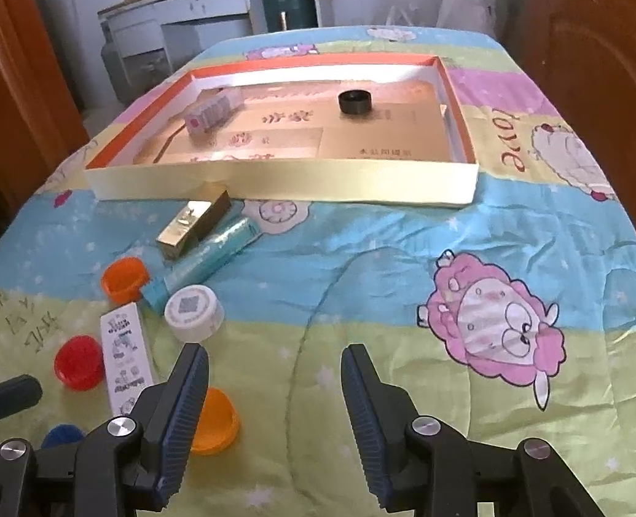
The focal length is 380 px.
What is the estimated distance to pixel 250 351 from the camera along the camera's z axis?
0.580ft

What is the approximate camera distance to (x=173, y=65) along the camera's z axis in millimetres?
1773

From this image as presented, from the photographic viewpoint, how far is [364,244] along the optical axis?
0.218 meters

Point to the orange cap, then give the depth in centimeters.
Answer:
(214, 420), 14.5 centimeters

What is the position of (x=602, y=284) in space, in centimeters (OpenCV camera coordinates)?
(17.2, 1.6, 18.0)

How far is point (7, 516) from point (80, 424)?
0.136 meters

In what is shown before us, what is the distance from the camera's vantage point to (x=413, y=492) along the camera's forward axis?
0.215 ft

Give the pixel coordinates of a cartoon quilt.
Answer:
(408, 265)

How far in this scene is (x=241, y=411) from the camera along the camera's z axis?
0.510 ft

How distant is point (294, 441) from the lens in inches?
5.68

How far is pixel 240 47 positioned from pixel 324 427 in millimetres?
655

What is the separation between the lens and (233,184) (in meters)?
0.252

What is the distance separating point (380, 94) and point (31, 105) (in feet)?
1.219

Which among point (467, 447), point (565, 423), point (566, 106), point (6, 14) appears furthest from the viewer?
point (566, 106)

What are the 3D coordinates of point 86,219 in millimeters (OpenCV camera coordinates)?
(-189, -32, 270)

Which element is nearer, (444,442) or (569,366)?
(444,442)

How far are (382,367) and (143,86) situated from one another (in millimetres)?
2297

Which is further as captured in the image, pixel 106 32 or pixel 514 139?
pixel 106 32

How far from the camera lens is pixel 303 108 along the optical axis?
341mm
